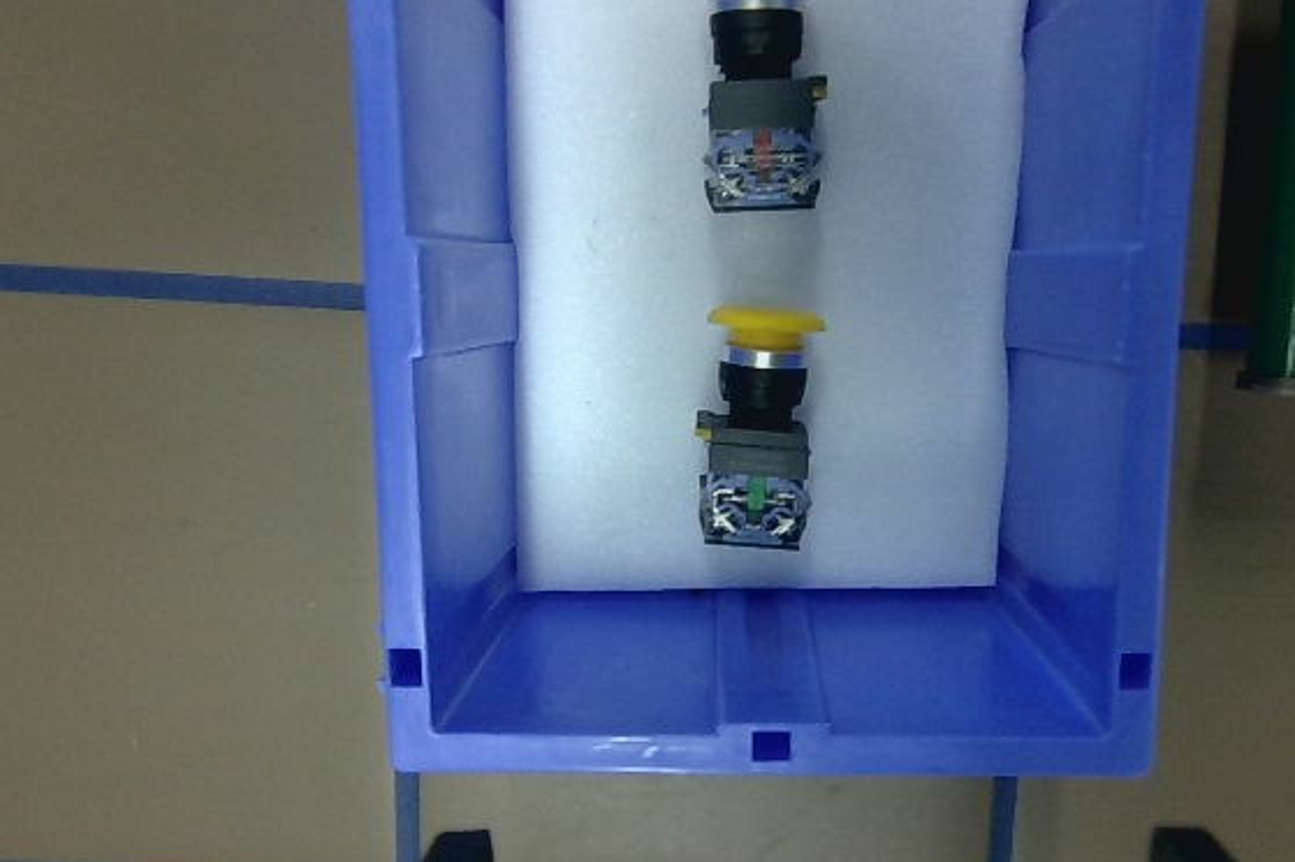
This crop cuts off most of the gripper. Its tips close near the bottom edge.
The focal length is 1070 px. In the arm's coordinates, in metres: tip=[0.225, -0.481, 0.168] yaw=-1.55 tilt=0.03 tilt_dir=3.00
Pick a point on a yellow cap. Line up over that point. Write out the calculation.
Yellow cap: at (774, 332)
Where the gripper would land: (787, 556)
Offset right in the image ≈ -0.003 m
Offset up in the image ≈ 0.075 m
Image right, in the arm's axes = (cos(yaw), sin(yaw)) = (cos(-1.55), sin(-1.55)) = (0.021, -1.000)
Image up, in the arm's axes = (-sin(yaw), cos(yaw)) = (1.000, 0.021)
Move = offset right × image right + offset up × image up = -0.003 × (0.021, -1.000) + 0.075 × (1.000, 0.021) = (0.075, 0.005) m
Target = tip + move = (0.225, -0.481) + (0.075, 0.005) = (0.300, -0.476) m
Distance to move = √(0.075² + 0.005²) = 0.075 m
Lined up before the move (within 0.02 m)? 0.075 ≥ 0.02, so no
